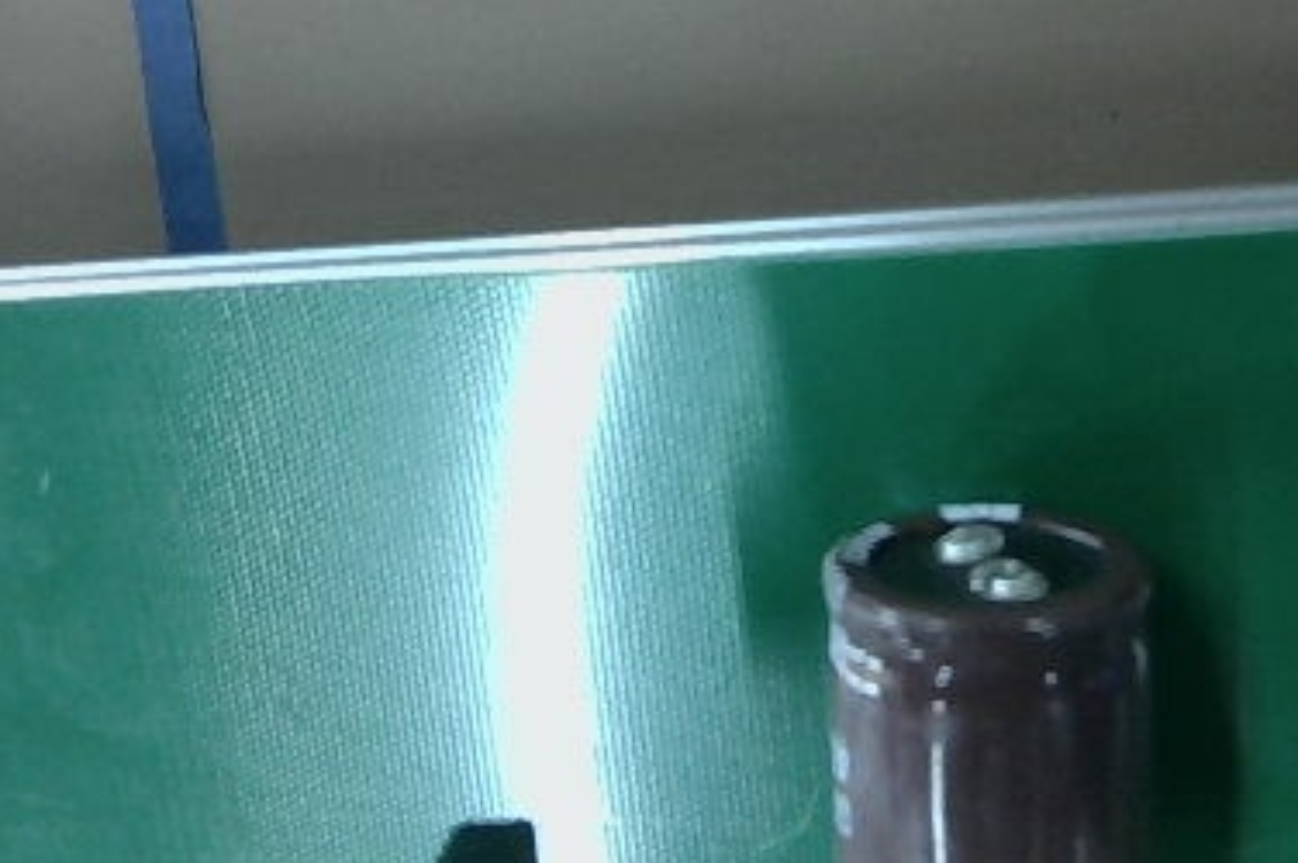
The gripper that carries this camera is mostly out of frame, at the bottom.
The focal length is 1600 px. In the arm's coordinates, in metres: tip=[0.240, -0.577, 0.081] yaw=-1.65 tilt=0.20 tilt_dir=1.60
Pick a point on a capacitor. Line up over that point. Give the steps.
Capacitor: at (992, 823)
Spot straight below the gripper: (974, 858)
Gap right in the picture ≈ 0.003 m
Gap up in the picture ≈ 0.009 m
Picture right, in the arm's axes = (cos(yaw), sin(yaw)) = (cos(-1.65), sin(-1.65)) = (-0.079, -0.997)
Picture up, in the arm's axes = (-sin(yaw), cos(yaw)) = (0.997, -0.079)
Move = gap right × picture right + gap up × picture up = 0.003 × (-0.079, -0.997) + 0.009 × (0.997, -0.079) = (0.009, -0.004) m
Goal = tip + move = (0.240, -0.577) + (0.009, -0.004) = (0.249, -0.581) m
Distance to move = √(0.009² + (-0.004)²) = 0.010 m
Lined up to begin with (within 0.02 m)? 0.010 < 0.02, so yes
